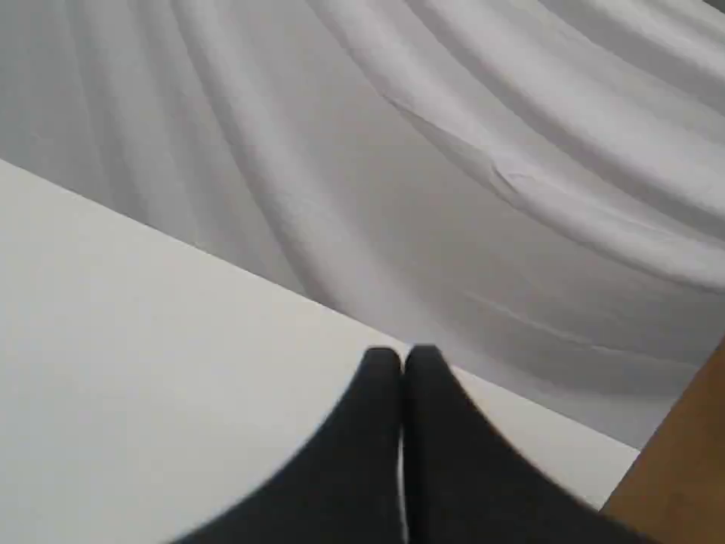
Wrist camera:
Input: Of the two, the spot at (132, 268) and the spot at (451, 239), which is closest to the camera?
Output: spot at (132, 268)
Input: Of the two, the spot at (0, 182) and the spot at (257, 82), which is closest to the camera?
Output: spot at (0, 182)
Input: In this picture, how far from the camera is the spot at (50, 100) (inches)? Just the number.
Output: 42.7
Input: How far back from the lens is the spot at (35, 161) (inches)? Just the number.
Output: 44.3
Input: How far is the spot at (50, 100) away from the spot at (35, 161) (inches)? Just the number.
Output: 4.2
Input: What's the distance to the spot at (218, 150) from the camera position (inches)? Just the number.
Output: 44.2
